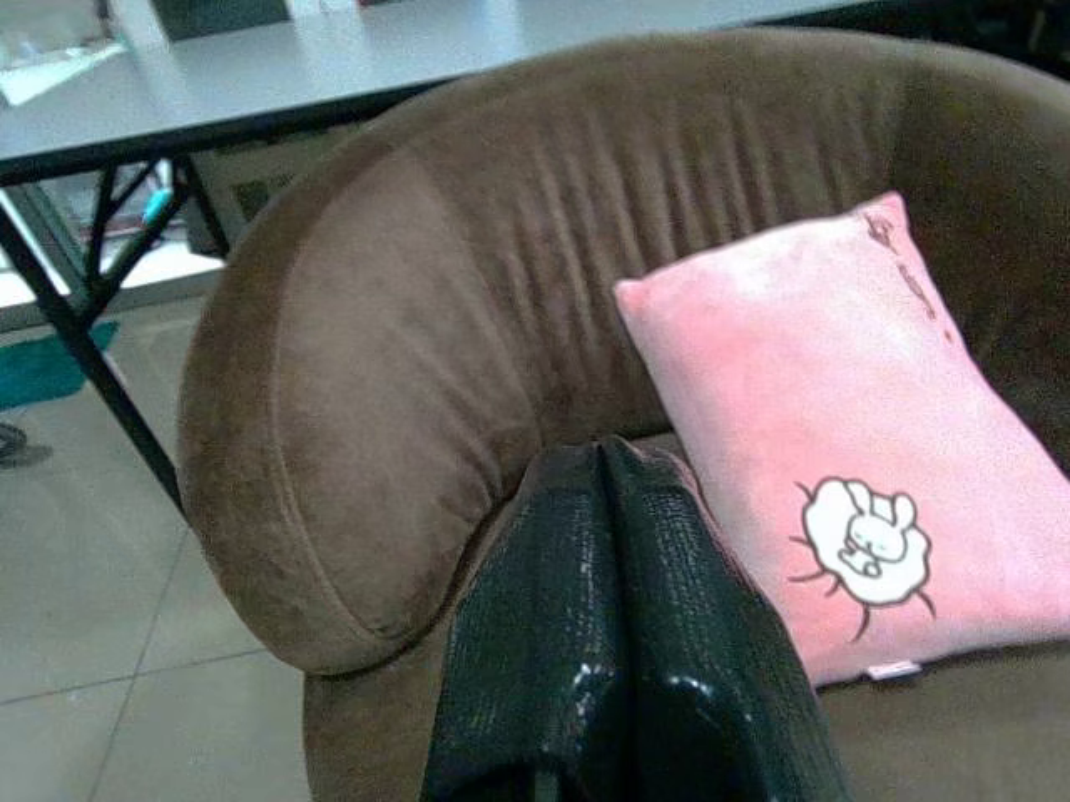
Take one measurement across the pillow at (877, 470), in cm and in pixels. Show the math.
Actual size ≈ 34.2 cm
Edges: (769, 233), (959, 651)
Size in pixels = √((959 − 769)² + (651 − 233)²) = 459 px
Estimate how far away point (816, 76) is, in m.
0.609
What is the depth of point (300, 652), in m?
0.487
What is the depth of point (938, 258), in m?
0.600
